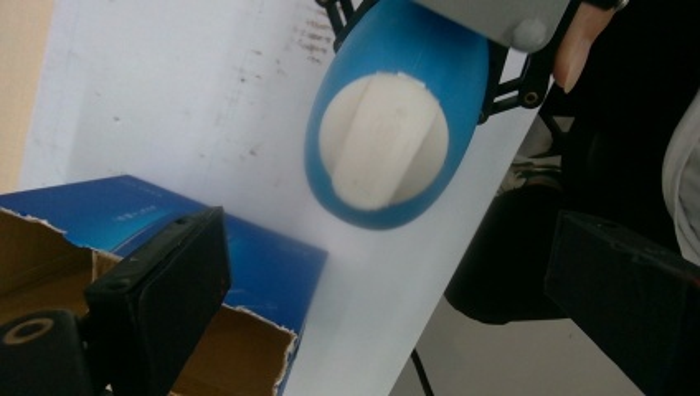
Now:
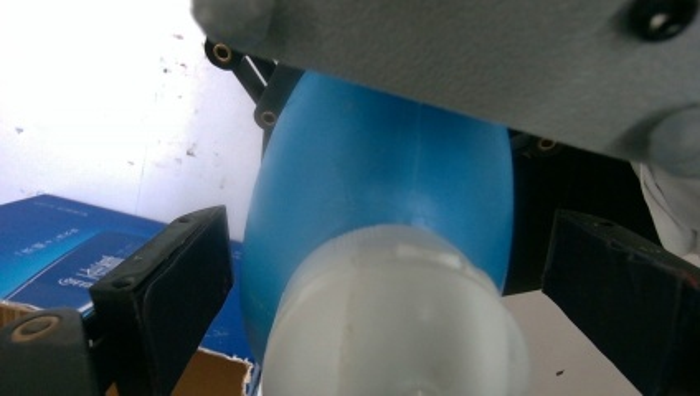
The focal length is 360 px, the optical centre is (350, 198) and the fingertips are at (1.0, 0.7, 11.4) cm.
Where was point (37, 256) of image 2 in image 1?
[127, 224]
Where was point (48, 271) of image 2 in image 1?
[137, 237]
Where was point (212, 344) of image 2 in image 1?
[265, 313]
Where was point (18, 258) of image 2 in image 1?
[113, 223]
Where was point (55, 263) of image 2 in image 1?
[141, 231]
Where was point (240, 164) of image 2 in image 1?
[294, 165]
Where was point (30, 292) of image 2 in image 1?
[125, 251]
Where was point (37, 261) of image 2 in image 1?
[128, 228]
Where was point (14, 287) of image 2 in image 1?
[114, 245]
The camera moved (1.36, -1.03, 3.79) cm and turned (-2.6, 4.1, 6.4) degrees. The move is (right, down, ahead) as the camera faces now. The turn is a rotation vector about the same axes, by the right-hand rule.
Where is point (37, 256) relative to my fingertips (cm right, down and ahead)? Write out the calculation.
In image 1: (127, 224)
Lens distortion: small
Corrected for the turn = (127, 224) rotated by (2.6, -4.1, -6.4) degrees = (94, 236)
Disparity in x = 94 - 37 = 57 px
Pixels from centre = 94 - 350 = -256 px
Depth = (focal length × move right - pixels from centre × move ahead) / disparity = (360 × 1.36 - (-256) × 3.79) / 57 = (489.6 - (-970.24)) / 57 = 1459.84 / 57 = 25.6 cm
Right of the camera ≈ -22.6 cm
Down from the camera ≈ 4.2 cm
From the fingertips = (right, down, depth) - fingertips = (-22.6, 4.2, 25.6) - (1.0, 0.7, 11.4) = (-23.6, 3.5, 14.2) cm
Would the fingertips close on that exact spot? no
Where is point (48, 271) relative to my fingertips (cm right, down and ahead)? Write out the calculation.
In image 1: (137, 237)
Lens distortion: small
Corrected for the turn = (137, 237) rotated by (2.6, -4.1, -6.4) degrees = (107, 248)
Disparity in x = 107 - 48 = 59 px
Pixels from centre = 107 - 350 = -243 px
Depth = (focal length × move right - pixels from centre × move ahead) / disparity = (360 × 1.36 - (-243) × 3.79) / 59 = (489.6 - (-920.97)) / 59 = 1410.57 / 59 = 23.9 cm
Right of the camera ≈ -20.3 cm
Down from the camera ≈ 4.9 cm
From the fingertips = (right, down, depth) - fingertips = (-20.3, 4.9, 23.9) - (1.0, 0.7, 11.4) = (-21.3, 4.2, 12.5) cm
Would the fingertips close on that exact spot? no
